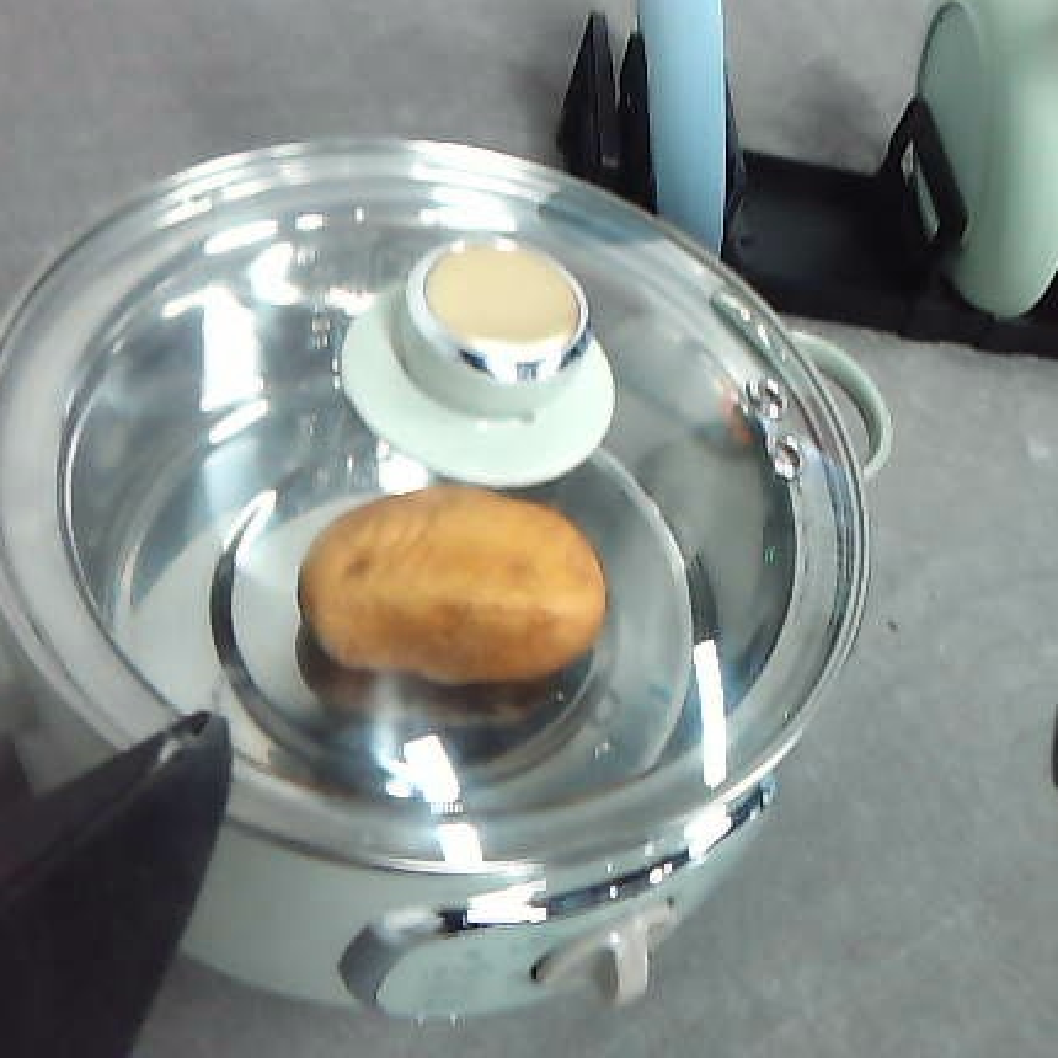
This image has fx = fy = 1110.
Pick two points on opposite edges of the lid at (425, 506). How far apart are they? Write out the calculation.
Physical span ≈ 23.6 cm
Opposite edges: (49, 271), (794, 737)
Apparent span = √((794 - 49)² + (737 - 271)²) = 879 px
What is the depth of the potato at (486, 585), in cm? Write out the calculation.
Physical span ≈ 9.3 cm
Opposite edges: (298, 585), (604, 585)
Apparent span = 604 - 298 = 306 px
Distance from the camera = focal length × physical span / apparent span = 1110 × 9.3 / 306 = 33.7 cm
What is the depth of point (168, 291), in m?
0.33
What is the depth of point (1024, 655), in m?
0.51
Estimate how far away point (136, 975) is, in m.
0.09
